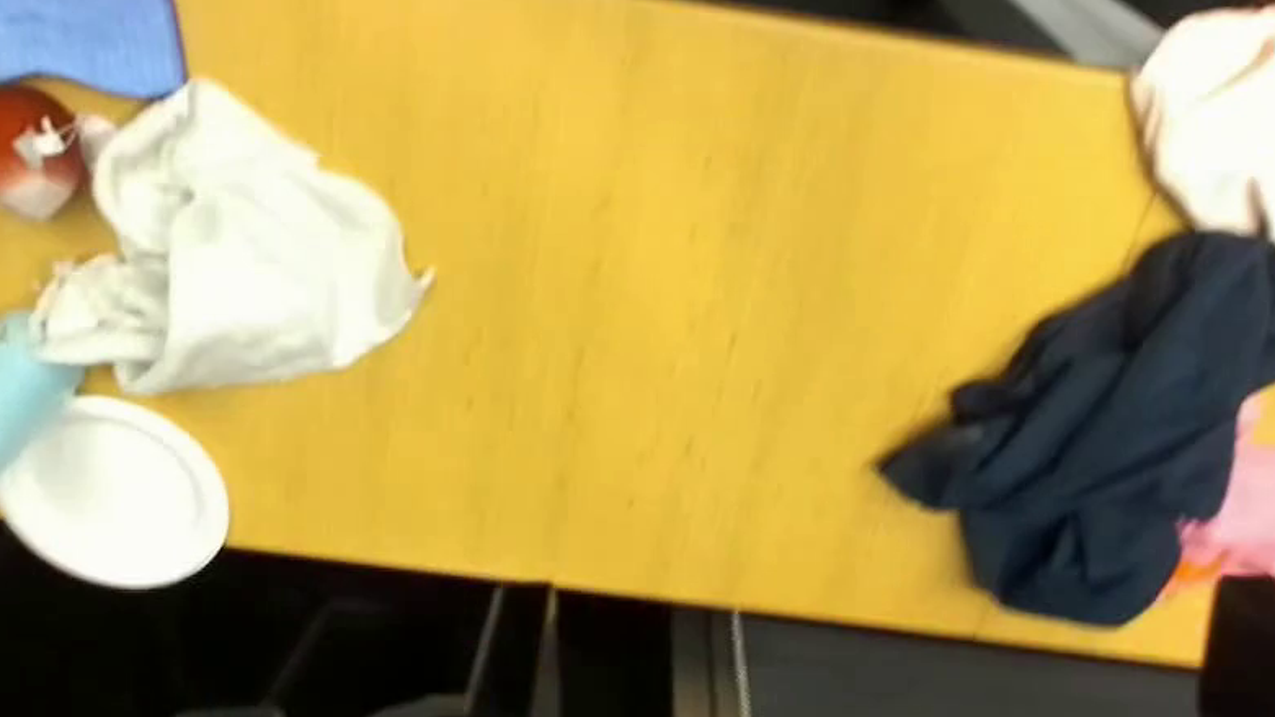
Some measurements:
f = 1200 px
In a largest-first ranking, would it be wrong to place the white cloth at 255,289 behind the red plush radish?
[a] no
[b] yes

b

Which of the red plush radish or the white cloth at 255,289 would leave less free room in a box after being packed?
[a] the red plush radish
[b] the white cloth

b

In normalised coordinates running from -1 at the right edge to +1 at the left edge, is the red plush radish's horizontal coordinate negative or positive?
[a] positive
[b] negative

a

